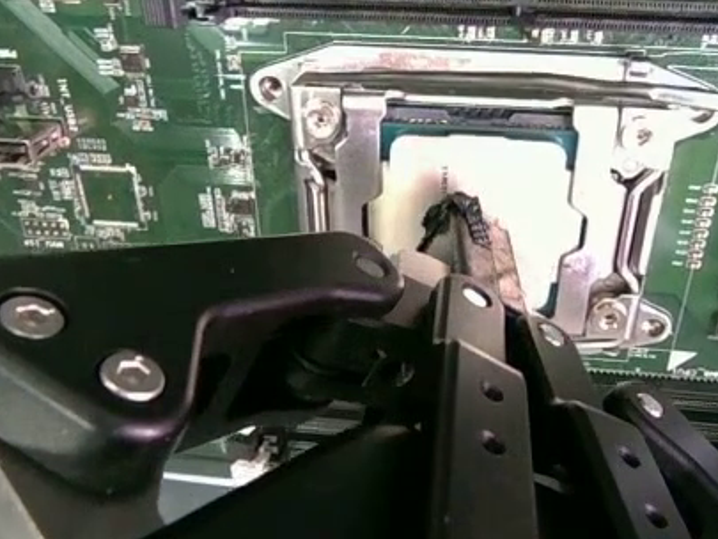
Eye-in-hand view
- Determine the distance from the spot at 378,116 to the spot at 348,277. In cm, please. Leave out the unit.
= 5.7
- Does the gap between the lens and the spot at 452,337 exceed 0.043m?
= Yes.
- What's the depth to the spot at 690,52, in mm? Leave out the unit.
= 141
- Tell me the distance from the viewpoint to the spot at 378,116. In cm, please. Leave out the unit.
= 15.5
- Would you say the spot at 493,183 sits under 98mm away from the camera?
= No.
